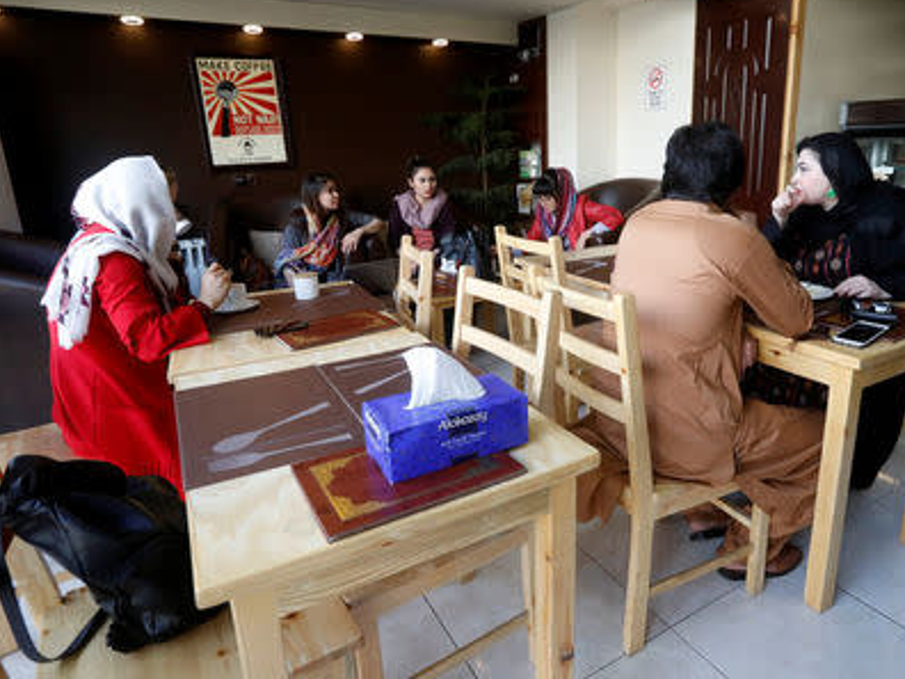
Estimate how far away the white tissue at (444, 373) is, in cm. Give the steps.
Opposite edges: (409, 390), (485, 390)
Actual size ≈ 12.0 cm
Size in the image = 485 - 409 = 76 px
Focal length ≈ 570 px
Distance from the camera = focal length × actual size / size in the image = 570 × 12.0 / 76 = 90.0 cm
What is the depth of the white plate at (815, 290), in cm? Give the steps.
Opposite edges: (801, 285), (834, 292)
Actual size ≈ 9.9 cm
Size in the image = √((834 - 801)² + (292 - 285)²) = 34 px
Distance from the camera = focal length × actual size / size in the image = 570 × 9.9 / 34 = 166.0 cm
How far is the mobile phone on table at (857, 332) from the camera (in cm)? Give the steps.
Opposite edges: (831, 337), (889, 326)
Actual size ≈ 14.2 cm
Size in the image = √((889 - 831)² + (337 - 326)²) = 59 px
Distance from the camera = focal length × actual size / size in the image = 570 × 14.2 / 59 = 137.2 cm
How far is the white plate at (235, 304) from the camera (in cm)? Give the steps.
Opposite edges: (218, 307), (260, 304)
Actual size ≈ 13.9 cm
Size in the image = √((260 - 218)² + (307 - 304)²) = 42 px
Distance from the camera = focal length × actual size / size in the image = 570 × 13.9 / 42 = 188.6 cm
